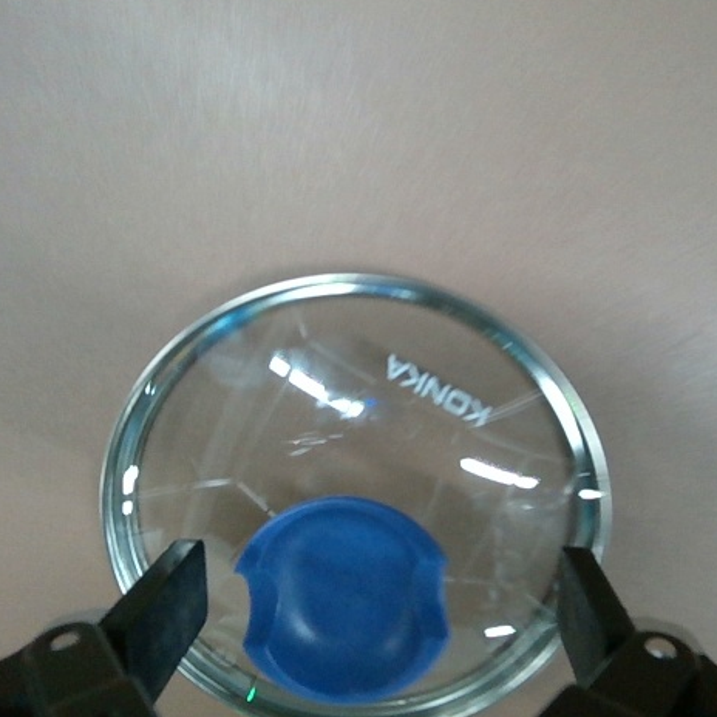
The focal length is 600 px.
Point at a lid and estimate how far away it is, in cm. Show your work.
Pixel: (379, 390)
Edges: (102, 496), (606, 496)
Size in the image = 606 - 102 = 504 px
Actual size: about 17.4 cm
Distance = focal length * actual size / size in the image = 600 * 17.4 / 504 = 20.7 cm
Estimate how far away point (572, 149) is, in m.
0.19
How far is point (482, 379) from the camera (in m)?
0.20
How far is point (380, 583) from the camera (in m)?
0.15
